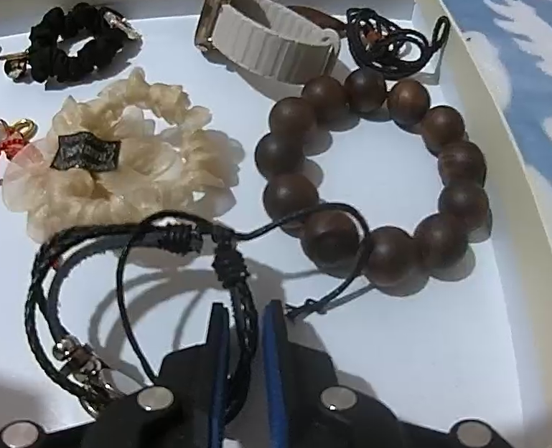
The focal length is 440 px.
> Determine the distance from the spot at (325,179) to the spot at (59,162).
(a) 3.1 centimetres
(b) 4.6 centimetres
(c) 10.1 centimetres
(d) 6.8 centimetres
(c)
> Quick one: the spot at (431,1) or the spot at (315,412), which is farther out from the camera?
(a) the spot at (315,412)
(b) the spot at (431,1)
(b)
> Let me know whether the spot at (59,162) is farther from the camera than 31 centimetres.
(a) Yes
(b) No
(b)
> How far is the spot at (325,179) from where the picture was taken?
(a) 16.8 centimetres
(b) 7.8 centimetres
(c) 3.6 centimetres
(a)
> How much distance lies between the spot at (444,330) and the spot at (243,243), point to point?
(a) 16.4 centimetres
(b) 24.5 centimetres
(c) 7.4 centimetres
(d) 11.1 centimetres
(c)
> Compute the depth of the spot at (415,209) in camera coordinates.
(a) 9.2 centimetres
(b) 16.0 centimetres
(b)
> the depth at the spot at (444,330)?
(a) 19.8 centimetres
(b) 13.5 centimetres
(b)
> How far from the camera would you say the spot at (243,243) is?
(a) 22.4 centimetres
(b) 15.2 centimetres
(b)
